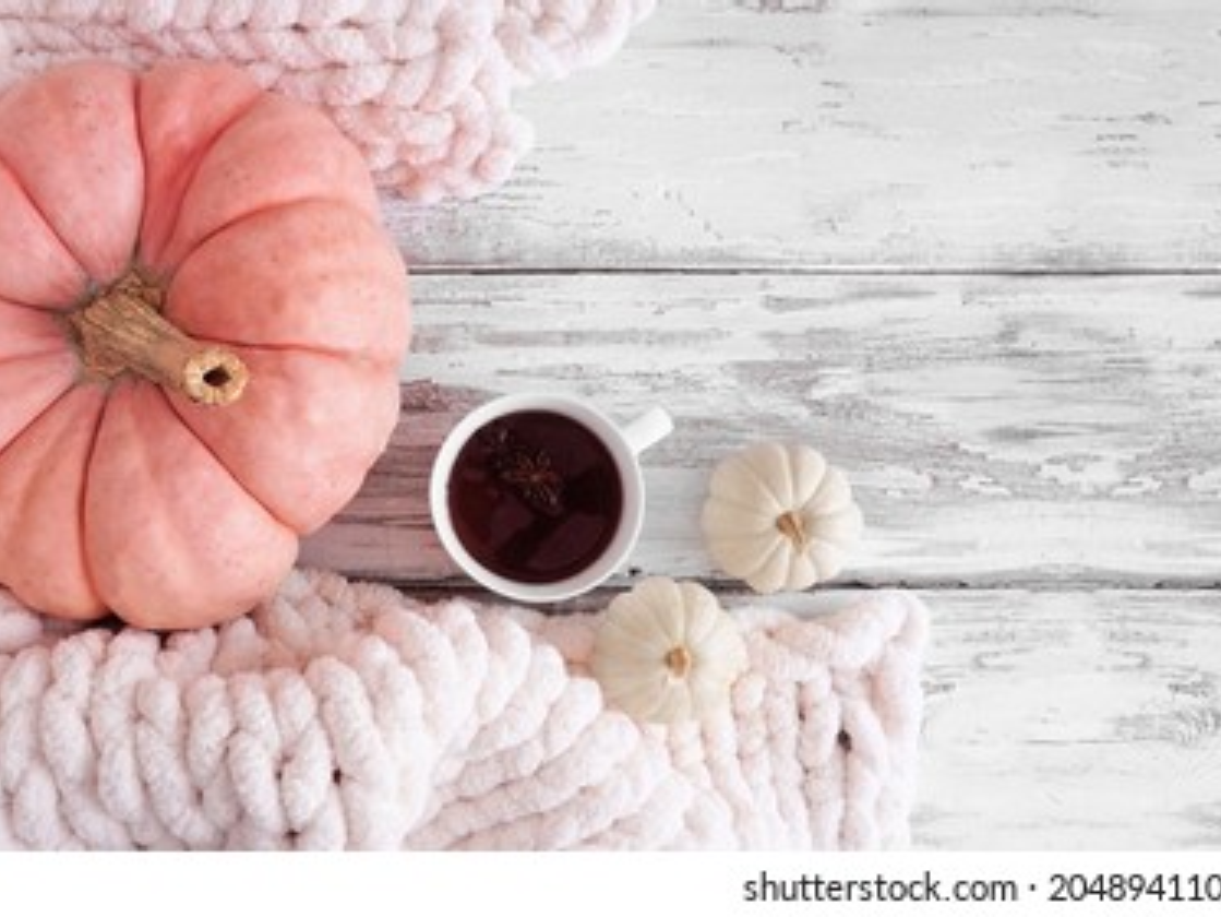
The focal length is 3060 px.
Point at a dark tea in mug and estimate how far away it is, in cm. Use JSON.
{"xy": [535, 496], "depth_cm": 129.3}
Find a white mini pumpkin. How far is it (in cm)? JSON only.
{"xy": [780, 519], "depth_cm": 130.2}
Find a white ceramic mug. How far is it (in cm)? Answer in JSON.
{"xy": [617, 450], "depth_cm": 127.9}
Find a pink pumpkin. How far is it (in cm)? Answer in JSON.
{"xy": [126, 338], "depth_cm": 119.7}
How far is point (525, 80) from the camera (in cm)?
132.8
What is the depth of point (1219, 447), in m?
1.36
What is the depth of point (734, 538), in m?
1.31
